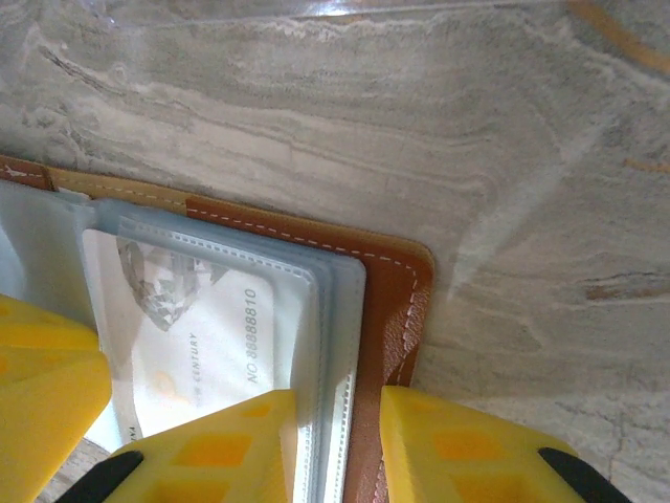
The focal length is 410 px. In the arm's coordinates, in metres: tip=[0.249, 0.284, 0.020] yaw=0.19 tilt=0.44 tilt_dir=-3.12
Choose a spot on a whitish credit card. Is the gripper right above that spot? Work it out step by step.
Whitish credit card: at (199, 335)
Spot straight below the gripper: (341, 405)
Error right in the image ≈ -0.036 m
Error up in the image ≈ 0.012 m
Image right, in the arm's axes = (cos(yaw), sin(yaw)) = (cos(0.19), sin(0.19)) = (0.982, 0.189)
Image up, in the arm's axes = (-sin(yaw), cos(yaw)) = (-0.189, 0.982)
Move = error right × image right + error up × image up = -0.036 × (0.982, 0.189) + 0.012 × (-0.189, 0.982) = (-0.038, 0.005) m
Goal = tip + move = (0.249, 0.284) + (-0.038, 0.005) = (0.211, 0.289) m
Distance to move = √((-0.038)² + 0.005²) = 0.038 m
Lined up (within 0.02 m)? 0.038 ≥ 0.02, so no
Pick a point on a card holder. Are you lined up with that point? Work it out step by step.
Card holder: at (395, 304)
Spot straight below the gripper: (341, 405)
Error right in the image ≈ 0.010 m
Error up in the image ≈ 0.027 m
Image right, in the arm's axes = (cos(yaw), sin(yaw)) = (cos(0.19), sin(0.19)) = (0.982, 0.189)
Image up, in the arm's axes = (-sin(yaw), cos(yaw)) = (-0.189, 0.982)
Move = error right × image right + error up × image up = 0.010 × (0.982, 0.189) + 0.027 × (-0.189, 0.982) = (0.005, 0.028) m
Goal = tip + move = (0.249, 0.284) + (0.005, 0.028) = (0.254, 0.312) m
Distance to move = √(0.005² + 0.028²) = 0.028 m
Lined up (within 0.02 m)? 0.028 ≥ 0.02, so no
